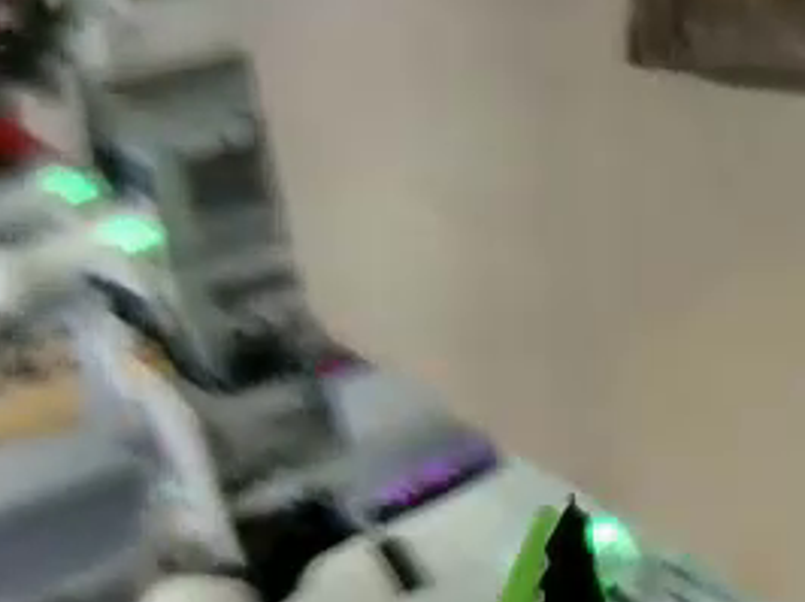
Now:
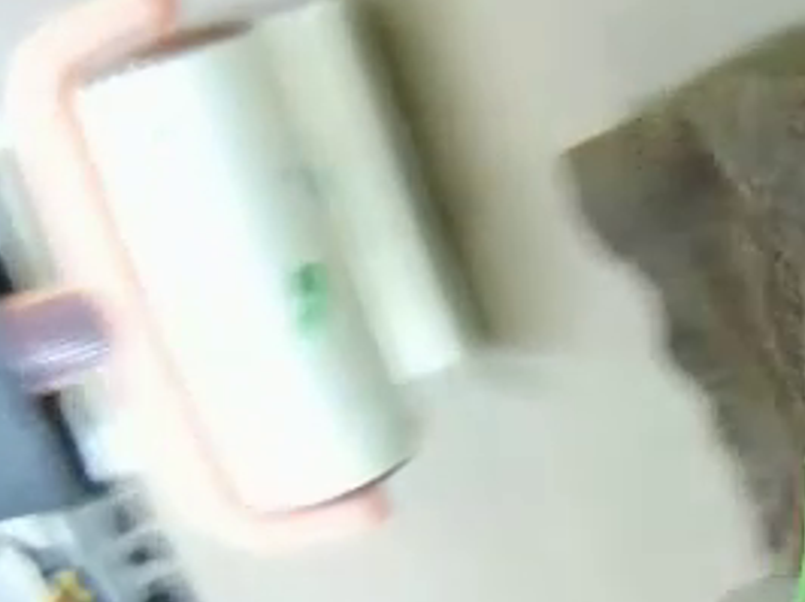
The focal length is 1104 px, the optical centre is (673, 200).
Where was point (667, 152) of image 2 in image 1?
out of view
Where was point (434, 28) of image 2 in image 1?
out of view
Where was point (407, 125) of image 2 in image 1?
out of view
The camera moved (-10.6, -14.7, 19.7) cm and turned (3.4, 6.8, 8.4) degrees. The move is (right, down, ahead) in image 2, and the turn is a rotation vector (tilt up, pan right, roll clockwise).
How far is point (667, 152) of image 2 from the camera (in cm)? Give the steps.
In image 1: out of view, so can't triangulate
Depth ~ 20.2 cm
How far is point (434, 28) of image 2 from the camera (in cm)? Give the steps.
In image 1: out of view, so can't triangulate
Depth ~ 26.8 cm
